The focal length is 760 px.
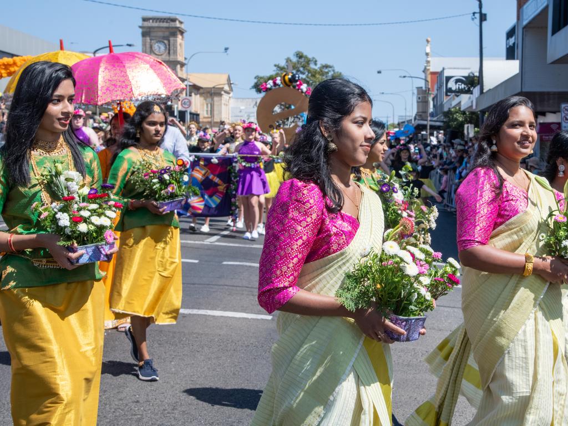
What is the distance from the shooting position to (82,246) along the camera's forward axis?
11.1 ft

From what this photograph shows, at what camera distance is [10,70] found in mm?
7746

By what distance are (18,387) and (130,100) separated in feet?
13.4

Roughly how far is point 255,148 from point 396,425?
10.4m

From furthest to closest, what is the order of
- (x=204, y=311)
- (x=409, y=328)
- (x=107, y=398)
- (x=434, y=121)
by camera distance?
(x=434, y=121), (x=204, y=311), (x=107, y=398), (x=409, y=328)

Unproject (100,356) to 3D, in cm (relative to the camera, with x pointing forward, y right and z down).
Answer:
(360, -87, 68)

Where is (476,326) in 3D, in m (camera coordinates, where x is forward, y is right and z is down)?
(3.85, 0.98, 0.58)

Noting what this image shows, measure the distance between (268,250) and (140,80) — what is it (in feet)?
15.3

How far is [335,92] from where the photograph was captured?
2.88 metres

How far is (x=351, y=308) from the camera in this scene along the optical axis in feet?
8.68

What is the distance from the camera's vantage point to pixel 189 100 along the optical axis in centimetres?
4197

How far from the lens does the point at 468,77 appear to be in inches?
2736

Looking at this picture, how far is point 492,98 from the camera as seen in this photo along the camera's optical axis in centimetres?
2762

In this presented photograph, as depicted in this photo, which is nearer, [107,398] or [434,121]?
[107,398]

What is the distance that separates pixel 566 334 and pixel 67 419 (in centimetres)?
255

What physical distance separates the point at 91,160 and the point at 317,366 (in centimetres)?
172

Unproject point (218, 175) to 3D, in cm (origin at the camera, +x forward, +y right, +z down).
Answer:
(1576, -137, -78)

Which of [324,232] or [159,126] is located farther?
[159,126]

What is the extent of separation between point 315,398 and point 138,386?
3.11 meters

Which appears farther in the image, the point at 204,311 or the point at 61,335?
the point at 204,311

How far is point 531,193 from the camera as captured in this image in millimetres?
3852

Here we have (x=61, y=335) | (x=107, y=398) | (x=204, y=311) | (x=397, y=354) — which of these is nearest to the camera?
(x=61, y=335)

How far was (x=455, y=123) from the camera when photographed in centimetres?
5947
